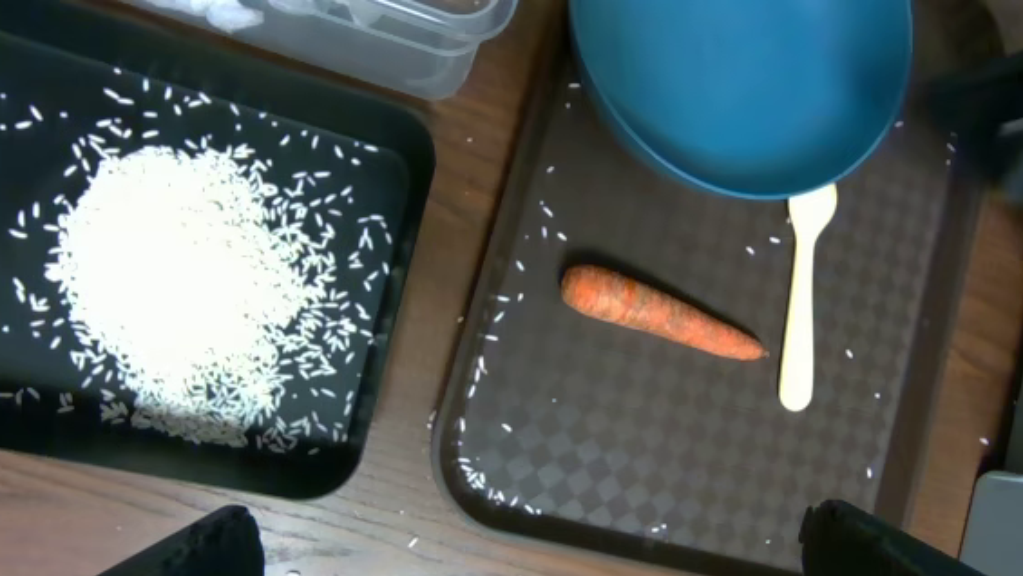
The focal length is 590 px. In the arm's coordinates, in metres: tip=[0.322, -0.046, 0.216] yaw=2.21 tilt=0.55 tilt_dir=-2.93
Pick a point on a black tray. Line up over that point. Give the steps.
Black tray: at (38, 53)
Spot straight below the gripper: (420, 406)
Error right in the picture ≈ -0.181 m
Error up in the picture ≈ 0.167 m
Picture right, in the arm's axes = (cos(yaw), sin(yaw)) = (cos(2.21), sin(2.21)) = (-0.597, 0.803)
Picture up, in the arm's axes = (-sin(yaw), cos(yaw)) = (-0.803, -0.597)
Move = error right * picture right + error up * picture up = -0.181 * (-0.597, 0.803) + 0.167 * (-0.803, -0.597) = (-0.026, -0.245) m
Goal = tip + move = (0.322, -0.046) + (-0.026, -0.245) = (0.296, -0.291) m
Distance to move = sqrt((-0.026)^2 + (-0.245)^2) = 0.246 m
Lined up before the move (within 0.02 m)? 0.246 >= 0.02, so no
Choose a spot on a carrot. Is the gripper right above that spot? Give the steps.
Carrot: at (609, 297)
Spot straight below the gripper: (420, 406)
Error right in the picture ≈ 0.094 m
Error up in the picture ≈ 0.058 m
Picture right, in the arm's axes = (cos(yaw), sin(yaw)) = (cos(2.21), sin(2.21)) = (-0.597, 0.803)
Picture up, in the arm's axes = (-sin(yaw), cos(yaw)) = (-0.803, -0.597)
Move = error right * picture right + error up * picture up = 0.094 * (-0.597, 0.803) + 0.058 * (-0.803, -0.597) = (-0.103, 0.041) m
Goal = tip + move = (0.322, -0.046) + (-0.103, 0.041) = (0.219, -0.005) m
Distance to move = sqrt((-0.103)^2 + 0.041^2) = 0.111 m
Lined up (within 0.02 m)? 0.111 >= 0.02, so no
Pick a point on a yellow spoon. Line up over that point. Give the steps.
Yellow spoon: at (819, 209)
Spot straight below the gripper: (420, 406)
Error right in the picture ≈ 0.239 m
Error up in the picture ≈ 0.119 m
Picture right, in the arm's axes = (cos(yaw), sin(yaw)) = (cos(2.21), sin(2.21)) = (-0.597, 0.803)
Picture up, in the arm's axes = (-sin(yaw), cos(yaw)) = (-0.803, -0.597)
Move = error right * picture right + error up * picture up = 0.239 * (-0.597, 0.803) + 0.119 * (-0.803, -0.597) = (-0.238, 0.121) m
Goal = tip + move = (0.322, -0.046) + (-0.238, 0.121) = (0.084, 0.075) m
Distance to move = sqrt((-0.238)^2 + 0.121^2) = 0.267 m
Lined up before the move (within 0.02 m)? 0.267 >= 0.02, so no
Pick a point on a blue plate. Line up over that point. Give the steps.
Blue plate: at (746, 89)
Spot straight below the gripper: (420, 406)
Error right in the picture ≈ 0.190 m
Error up in the picture ≈ 0.189 m
Picture right, in the arm's axes = (cos(yaw), sin(yaw)) = (cos(2.21), sin(2.21)) = (-0.597, 0.803)
Picture up, in the arm's axes = (-sin(yaw), cos(yaw)) = (-0.803, -0.597)
Move = error right * picture right + error up * picture up = 0.190 * (-0.597, 0.803) + 0.189 * (-0.803, -0.597) = (-0.265, 0.040) m
Goal = tip + move = (0.322, -0.046) + (-0.265, 0.040) = (0.057, -0.006) m
Distance to move = sqrt((-0.265)^2 + 0.040^2) = 0.268 m
Lined up before the move (within 0.02 m)? 0.268 >= 0.02, so no
